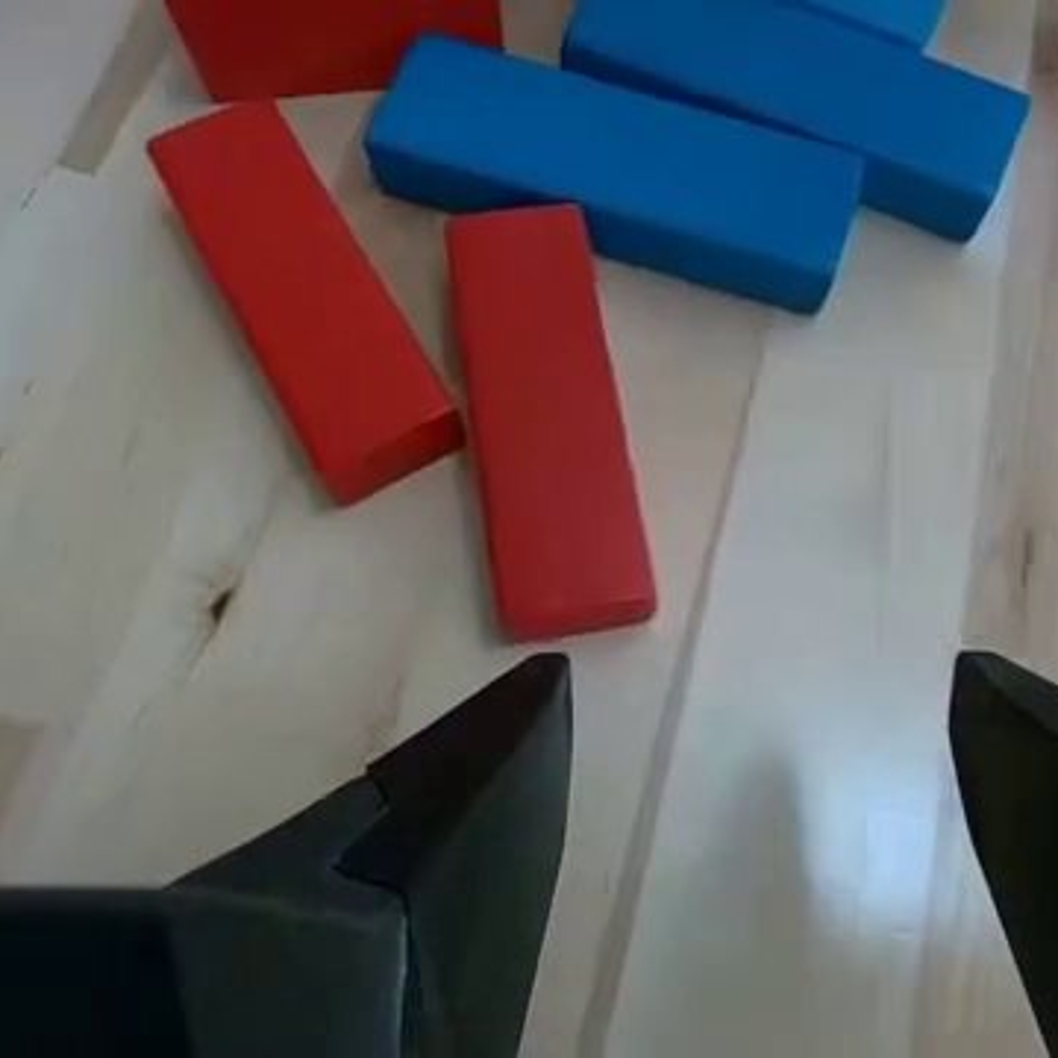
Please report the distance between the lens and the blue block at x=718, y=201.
6.8 inches
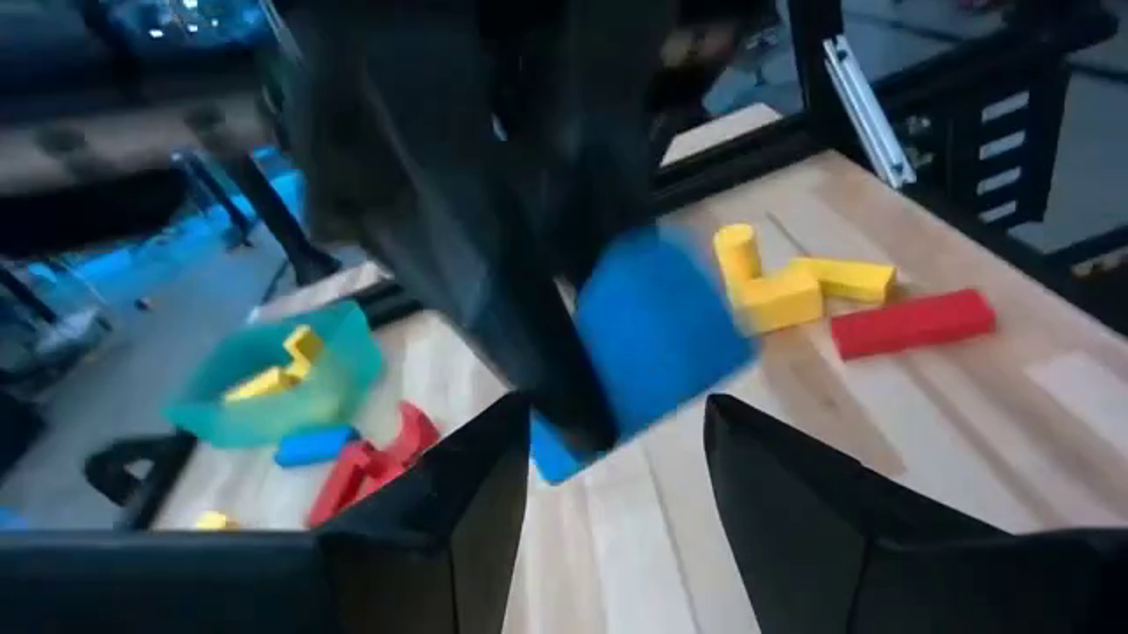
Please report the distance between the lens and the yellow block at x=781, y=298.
15.8 inches
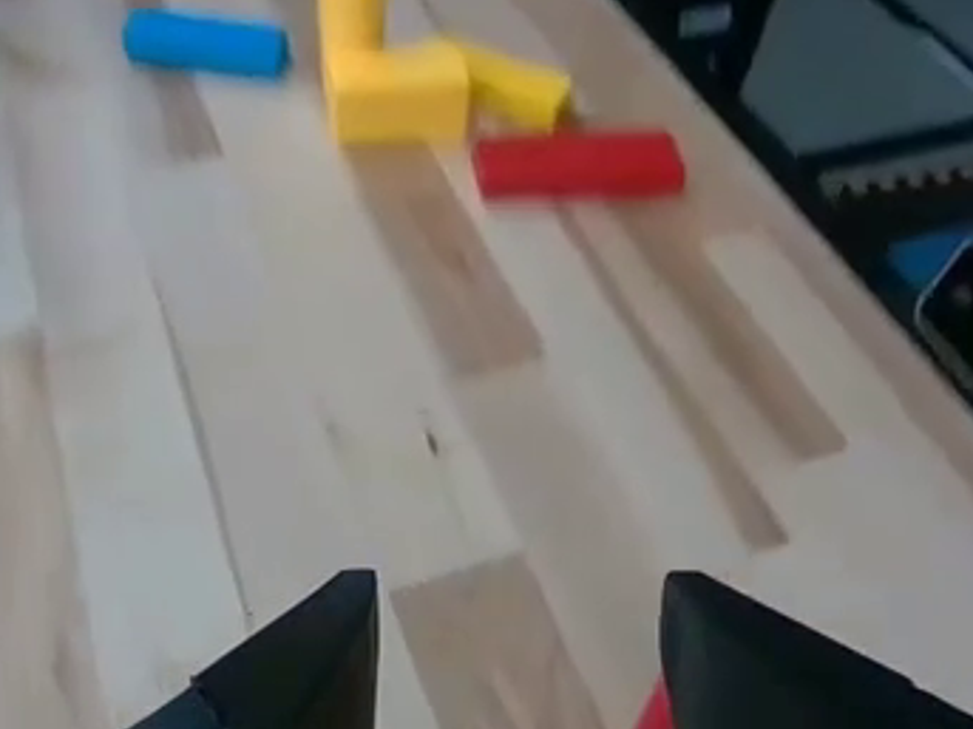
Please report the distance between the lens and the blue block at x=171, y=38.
16.9 inches
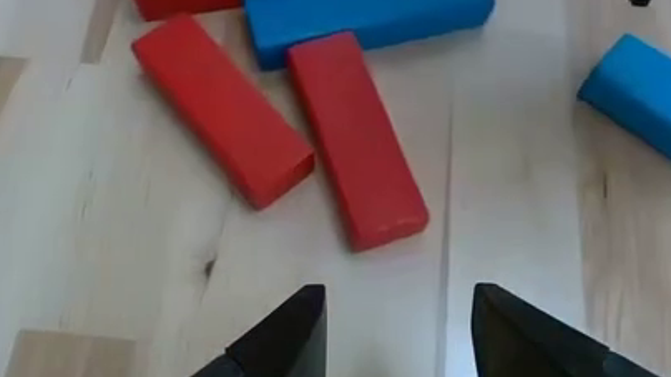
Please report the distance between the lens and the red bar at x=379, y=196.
6.7 inches
